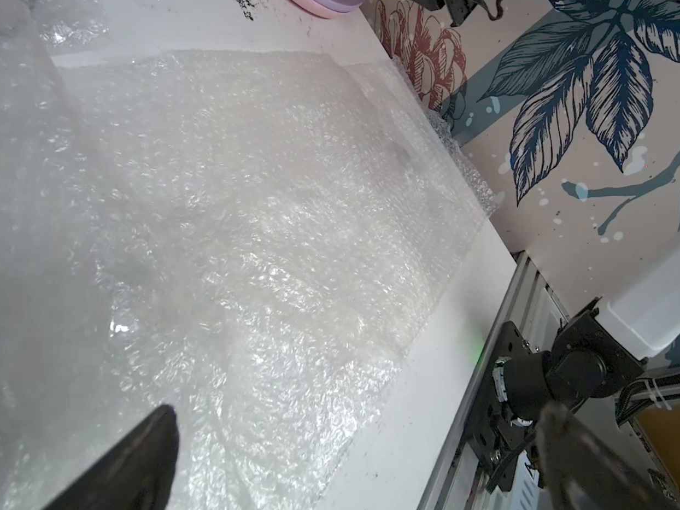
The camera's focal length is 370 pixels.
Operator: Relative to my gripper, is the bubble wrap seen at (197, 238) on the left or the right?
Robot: left
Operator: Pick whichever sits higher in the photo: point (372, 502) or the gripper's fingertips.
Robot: the gripper's fingertips
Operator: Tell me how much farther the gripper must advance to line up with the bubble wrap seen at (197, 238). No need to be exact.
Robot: 16 cm
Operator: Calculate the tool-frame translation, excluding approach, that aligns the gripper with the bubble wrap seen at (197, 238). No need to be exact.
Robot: 11 cm left; 5 cm down
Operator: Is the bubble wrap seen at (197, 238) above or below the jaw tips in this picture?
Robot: above
